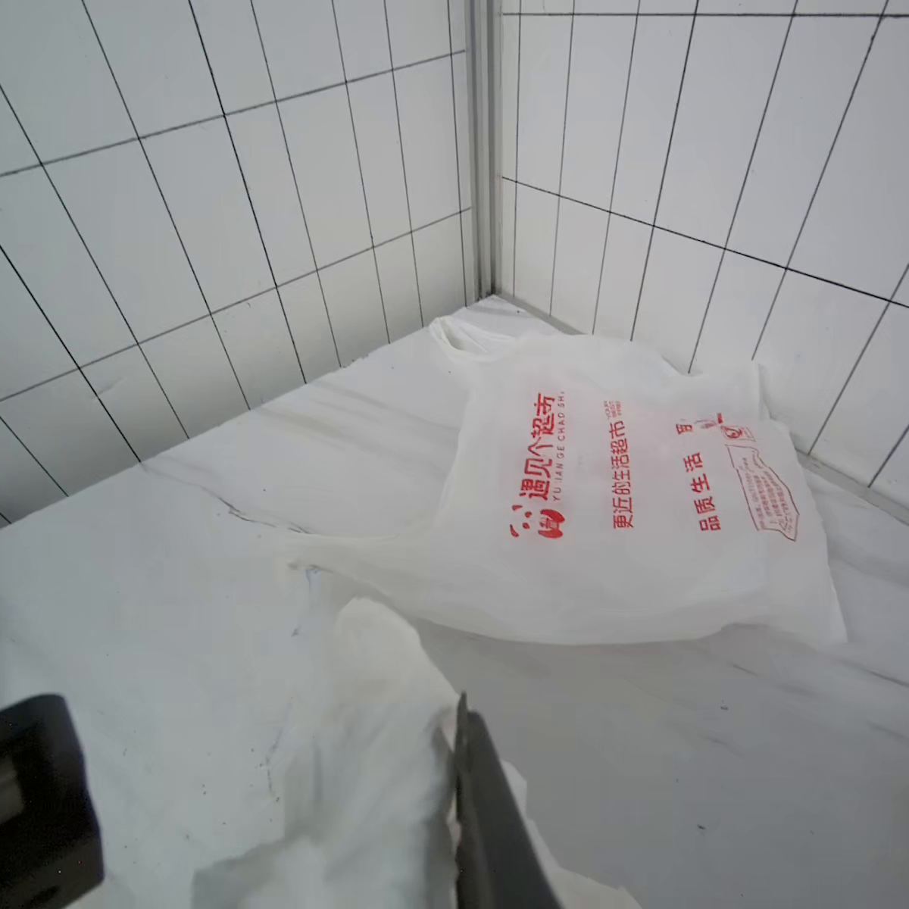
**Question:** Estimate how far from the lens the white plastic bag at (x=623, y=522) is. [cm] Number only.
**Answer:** 41.4

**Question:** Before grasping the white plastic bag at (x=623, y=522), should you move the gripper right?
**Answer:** Yes

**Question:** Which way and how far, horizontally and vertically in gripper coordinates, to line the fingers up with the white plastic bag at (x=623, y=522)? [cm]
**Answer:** 15.2 right, 14.3 down

